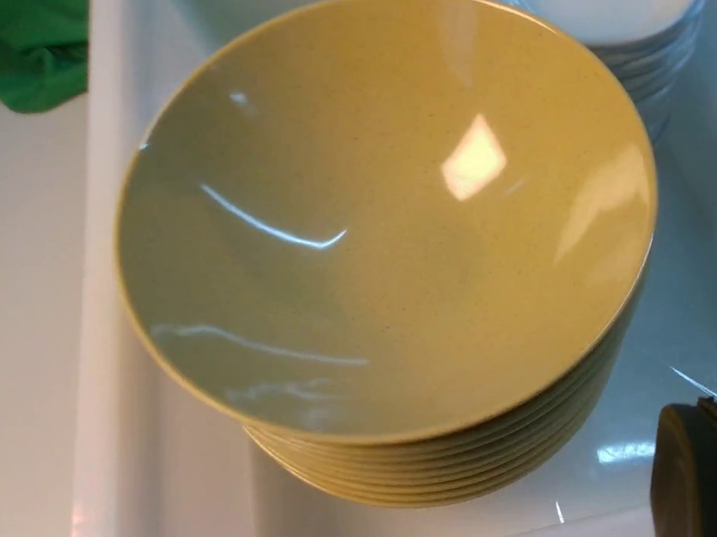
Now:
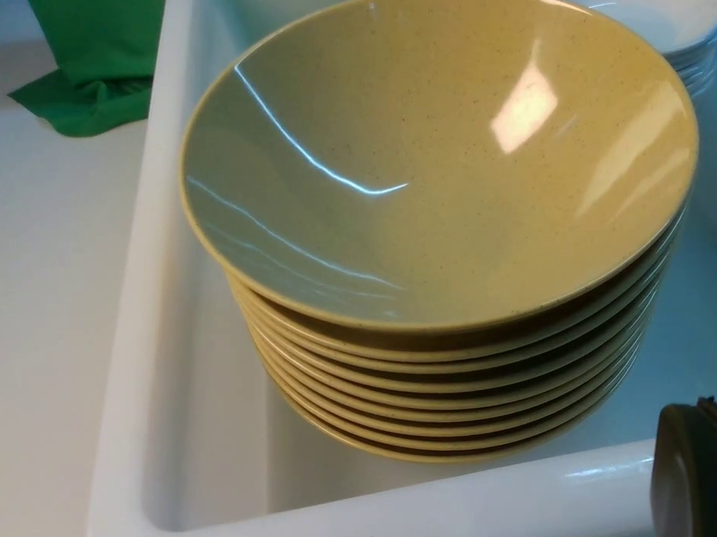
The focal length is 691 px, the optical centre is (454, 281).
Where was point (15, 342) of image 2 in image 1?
out of view
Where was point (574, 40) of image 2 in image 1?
[530, 52]
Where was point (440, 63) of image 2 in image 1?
[388, 76]
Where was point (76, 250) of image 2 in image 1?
[41, 249]
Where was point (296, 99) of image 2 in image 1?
[232, 135]
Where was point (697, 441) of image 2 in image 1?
on the gripper
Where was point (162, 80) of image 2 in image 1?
[95, 93]
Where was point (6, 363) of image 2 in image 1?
out of view
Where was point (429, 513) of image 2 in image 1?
out of view
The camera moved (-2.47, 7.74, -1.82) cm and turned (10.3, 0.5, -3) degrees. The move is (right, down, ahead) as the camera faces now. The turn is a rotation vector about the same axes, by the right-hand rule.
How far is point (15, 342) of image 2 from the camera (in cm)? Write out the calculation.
Same point in image 1: out of view, so can't triangulate
Depth by eye ≈ 48.6 cm
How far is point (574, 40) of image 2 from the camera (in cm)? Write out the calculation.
Same point in image 1: (530, 52)
Lens distortion: small
Without the rotation = (530, 52) rotated by (-10.3, -0.5, 3) degrees = (529, 187)
Disparity in y = 187 − 40 = 147 px
Pixels from centre = 187 − 281 = -94 px
Depth = (focal length × move down − pixels from centre × move ahead) ÷ disparity = (691 × 7.74 − (-94) × (-1.82)) ÷ 147 = (5348.34 − 171.08) ÷ 147 = 5177.26 ÷ 147 = 35.2 cm
